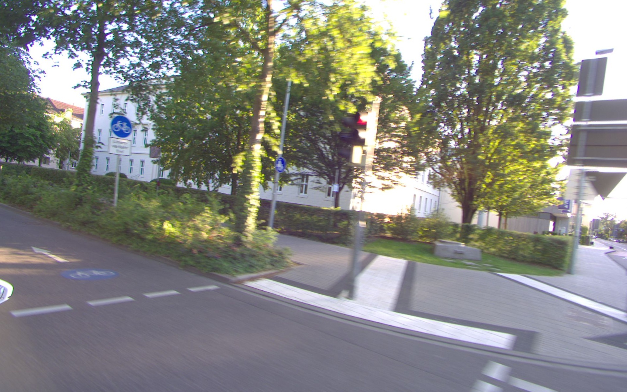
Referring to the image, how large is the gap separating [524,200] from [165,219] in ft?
90.8

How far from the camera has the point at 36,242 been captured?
688cm

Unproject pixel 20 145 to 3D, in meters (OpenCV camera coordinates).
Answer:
(-36.14, -6.94, 39.54)

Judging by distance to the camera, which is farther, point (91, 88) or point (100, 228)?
point (91, 88)

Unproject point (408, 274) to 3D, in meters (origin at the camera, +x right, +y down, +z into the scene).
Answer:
(2.37, 1.72, 8.21)

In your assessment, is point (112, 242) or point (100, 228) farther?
point (100, 228)

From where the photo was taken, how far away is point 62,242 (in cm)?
731

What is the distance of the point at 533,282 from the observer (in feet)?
31.4

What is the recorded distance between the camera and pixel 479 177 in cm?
1743

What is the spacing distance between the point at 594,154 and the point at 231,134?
57.6 ft

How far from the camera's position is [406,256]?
11.1m

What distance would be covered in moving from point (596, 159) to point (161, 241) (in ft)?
33.3

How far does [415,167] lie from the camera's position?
565 inches

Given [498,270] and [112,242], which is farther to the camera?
[498,270]

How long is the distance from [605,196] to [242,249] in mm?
8411

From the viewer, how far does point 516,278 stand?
9728mm

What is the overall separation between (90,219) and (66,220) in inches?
37.0

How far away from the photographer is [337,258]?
9083 mm

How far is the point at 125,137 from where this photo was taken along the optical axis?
8.92 meters

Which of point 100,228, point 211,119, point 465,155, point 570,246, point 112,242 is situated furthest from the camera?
point 211,119

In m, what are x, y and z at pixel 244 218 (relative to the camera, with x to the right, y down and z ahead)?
(-1.47, 0.27, 6.73)

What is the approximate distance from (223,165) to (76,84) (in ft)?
35.8

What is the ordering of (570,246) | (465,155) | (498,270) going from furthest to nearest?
(465,155) > (570,246) > (498,270)
